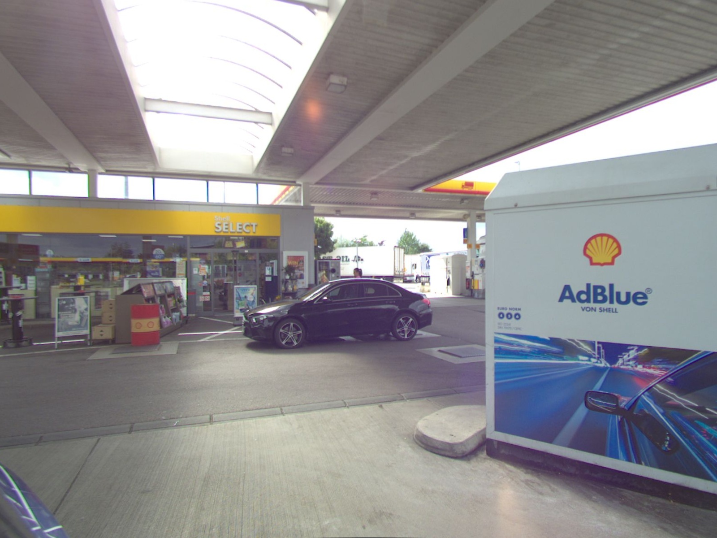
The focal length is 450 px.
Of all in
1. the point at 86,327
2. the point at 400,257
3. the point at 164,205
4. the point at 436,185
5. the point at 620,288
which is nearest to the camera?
the point at 620,288

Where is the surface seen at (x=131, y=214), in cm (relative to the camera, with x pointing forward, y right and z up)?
(1532, -765, 179)

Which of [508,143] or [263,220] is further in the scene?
[263,220]

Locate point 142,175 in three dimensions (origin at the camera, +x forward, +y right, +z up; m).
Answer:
(15.83, -7.53, 3.16)

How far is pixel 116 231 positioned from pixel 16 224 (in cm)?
274

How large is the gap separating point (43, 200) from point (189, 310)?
5618mm

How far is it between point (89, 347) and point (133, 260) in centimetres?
1377

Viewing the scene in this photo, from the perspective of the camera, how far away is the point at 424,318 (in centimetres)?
1058

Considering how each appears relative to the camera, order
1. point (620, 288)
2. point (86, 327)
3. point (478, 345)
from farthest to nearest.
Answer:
point (86, 327), point (478, 345), point (620, 288)

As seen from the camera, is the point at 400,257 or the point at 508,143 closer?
the point at 508,143

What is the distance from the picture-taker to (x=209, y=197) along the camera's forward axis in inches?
656

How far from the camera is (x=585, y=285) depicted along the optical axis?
3180mm

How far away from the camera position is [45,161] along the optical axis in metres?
14.2

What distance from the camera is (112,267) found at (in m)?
22.3

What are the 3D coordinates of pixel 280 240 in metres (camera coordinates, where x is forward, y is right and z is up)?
(17.03, -2.94, 1.06)

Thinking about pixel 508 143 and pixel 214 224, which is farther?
pixel 214 224

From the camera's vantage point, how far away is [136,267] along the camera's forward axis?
2266 centimetres

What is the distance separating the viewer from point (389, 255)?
4393 centimetres

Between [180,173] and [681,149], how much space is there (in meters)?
15.9

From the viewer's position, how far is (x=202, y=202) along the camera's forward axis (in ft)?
52.9

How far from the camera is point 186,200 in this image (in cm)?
1598

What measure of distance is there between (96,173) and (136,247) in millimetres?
8463

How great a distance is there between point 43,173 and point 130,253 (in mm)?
8210
